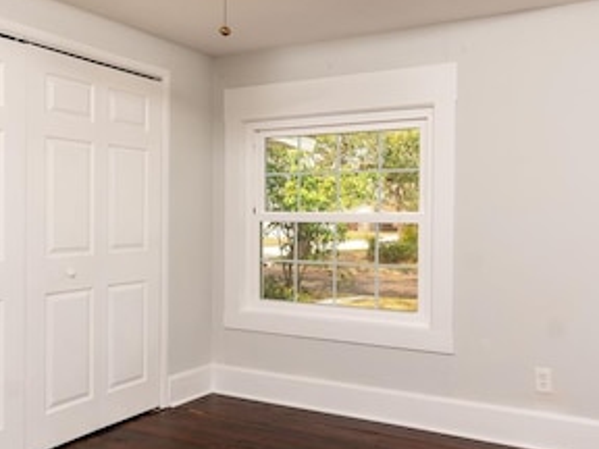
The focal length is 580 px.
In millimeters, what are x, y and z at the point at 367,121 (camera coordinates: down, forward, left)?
(-611, 3471, -409)

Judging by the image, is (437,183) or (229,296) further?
(229,296)

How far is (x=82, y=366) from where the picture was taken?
10.2ft

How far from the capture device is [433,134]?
10.5 ft

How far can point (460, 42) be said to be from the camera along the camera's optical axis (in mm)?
3106

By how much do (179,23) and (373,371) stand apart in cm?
224

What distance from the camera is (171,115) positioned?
3613mm

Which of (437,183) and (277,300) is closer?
(437,183)

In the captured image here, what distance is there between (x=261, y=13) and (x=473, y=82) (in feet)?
3.84

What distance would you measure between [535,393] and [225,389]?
76.9 inches

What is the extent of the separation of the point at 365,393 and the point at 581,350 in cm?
122

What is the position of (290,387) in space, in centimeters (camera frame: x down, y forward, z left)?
(102, 364, 5)

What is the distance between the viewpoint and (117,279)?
329 cm

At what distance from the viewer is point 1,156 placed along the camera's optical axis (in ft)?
8.93

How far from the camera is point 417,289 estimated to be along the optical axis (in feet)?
11.0

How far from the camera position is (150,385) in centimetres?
350

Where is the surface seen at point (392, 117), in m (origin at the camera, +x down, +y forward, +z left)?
(-0.62, 3.39, -0.55)

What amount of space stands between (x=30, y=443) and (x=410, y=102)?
2.61m

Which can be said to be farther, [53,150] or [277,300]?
[277,300]

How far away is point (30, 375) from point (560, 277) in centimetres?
263

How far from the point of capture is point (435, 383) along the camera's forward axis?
3183 mm
